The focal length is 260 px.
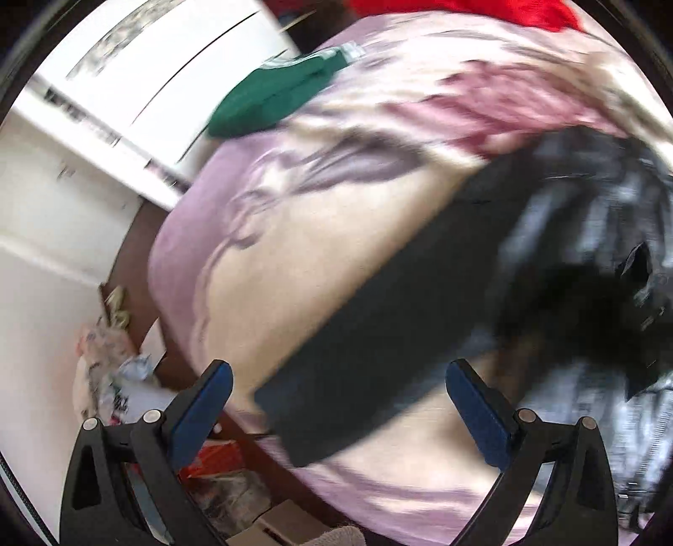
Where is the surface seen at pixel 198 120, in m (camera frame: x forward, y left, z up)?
(0.888, 0.596, 0.722)

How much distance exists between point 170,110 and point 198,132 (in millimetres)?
187

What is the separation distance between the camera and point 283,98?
0.413 metres

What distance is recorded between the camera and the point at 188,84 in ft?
2.494

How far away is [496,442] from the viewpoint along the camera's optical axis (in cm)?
6.3

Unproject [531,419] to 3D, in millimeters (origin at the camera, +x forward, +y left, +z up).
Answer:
(62, -70, -48)

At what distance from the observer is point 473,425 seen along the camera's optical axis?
3.20 inches

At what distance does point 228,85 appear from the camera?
0.886 meters

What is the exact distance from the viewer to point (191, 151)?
3.083 feet

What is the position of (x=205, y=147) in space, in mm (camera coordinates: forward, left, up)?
(977, 580, 617)

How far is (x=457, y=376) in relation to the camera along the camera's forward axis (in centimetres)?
10.3

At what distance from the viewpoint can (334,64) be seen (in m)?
0.405

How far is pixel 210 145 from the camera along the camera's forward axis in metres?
0.992
